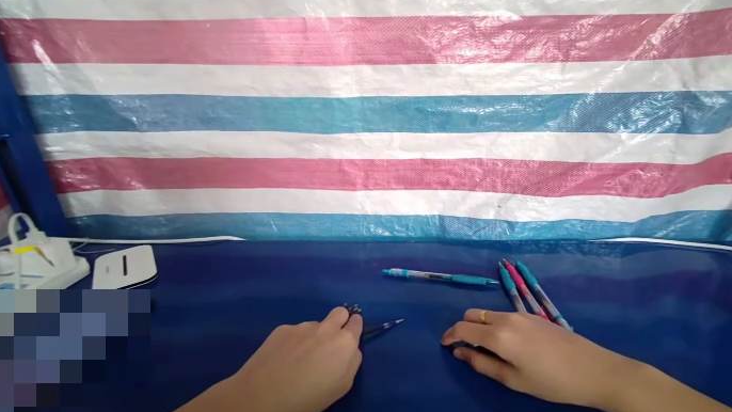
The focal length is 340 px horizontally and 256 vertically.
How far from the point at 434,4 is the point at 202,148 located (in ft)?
1.459

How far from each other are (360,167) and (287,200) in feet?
0.488

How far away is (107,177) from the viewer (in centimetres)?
60.0

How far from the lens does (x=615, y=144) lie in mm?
449

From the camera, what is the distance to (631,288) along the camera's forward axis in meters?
0.603

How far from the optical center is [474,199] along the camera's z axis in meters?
0.554

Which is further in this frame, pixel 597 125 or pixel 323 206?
pixel 323 206

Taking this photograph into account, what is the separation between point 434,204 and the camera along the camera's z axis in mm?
580

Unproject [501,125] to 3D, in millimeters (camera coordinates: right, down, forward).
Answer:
(203, -157, 475)

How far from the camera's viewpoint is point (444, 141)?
500 millimetres

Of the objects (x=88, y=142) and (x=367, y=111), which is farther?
(x=88, y=142)

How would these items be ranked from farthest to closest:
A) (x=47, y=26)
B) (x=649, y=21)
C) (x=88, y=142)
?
(x=88, y=142) > (x=47, y=26) > (x=649, y=21)

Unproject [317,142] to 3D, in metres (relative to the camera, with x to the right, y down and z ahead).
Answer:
(-0.076, -0.131, 0.525)

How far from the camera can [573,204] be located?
1.715 feet

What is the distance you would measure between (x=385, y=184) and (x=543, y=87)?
30.6cm

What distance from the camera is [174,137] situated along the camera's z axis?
0.543m

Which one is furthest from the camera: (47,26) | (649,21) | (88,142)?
(88,142)

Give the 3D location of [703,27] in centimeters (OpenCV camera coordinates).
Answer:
(43.0, -29.4, 34.8)

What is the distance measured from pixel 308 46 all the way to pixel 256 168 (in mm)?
273

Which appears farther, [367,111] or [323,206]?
[323,206]

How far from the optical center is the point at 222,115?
0.513 metres

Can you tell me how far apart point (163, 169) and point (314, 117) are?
28.6 centimetres

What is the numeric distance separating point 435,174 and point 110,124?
0.509 m
